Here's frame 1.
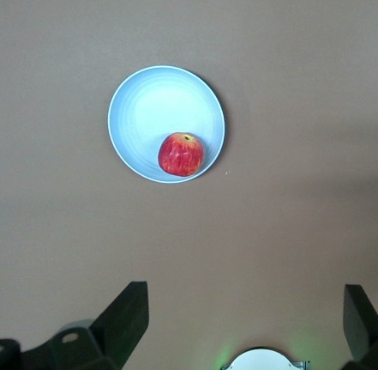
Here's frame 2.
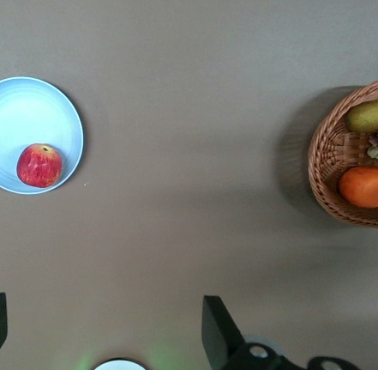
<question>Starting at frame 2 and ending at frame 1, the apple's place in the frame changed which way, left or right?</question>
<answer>right</answer>
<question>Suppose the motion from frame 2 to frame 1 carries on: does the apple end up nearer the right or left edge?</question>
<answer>right</answer>
